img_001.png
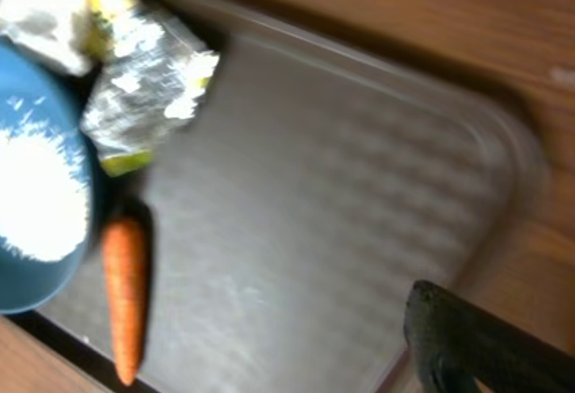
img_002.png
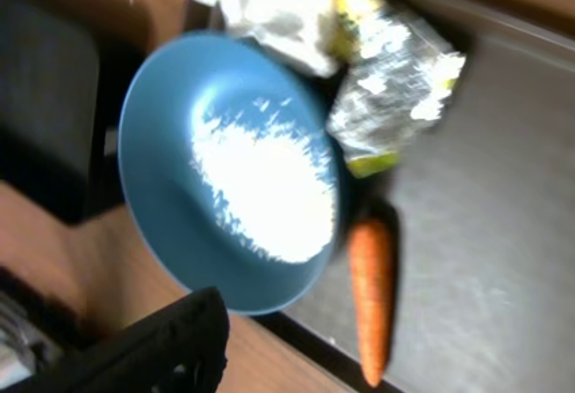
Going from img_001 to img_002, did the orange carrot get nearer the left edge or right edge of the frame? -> right edge
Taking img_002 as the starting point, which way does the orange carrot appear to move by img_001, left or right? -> left
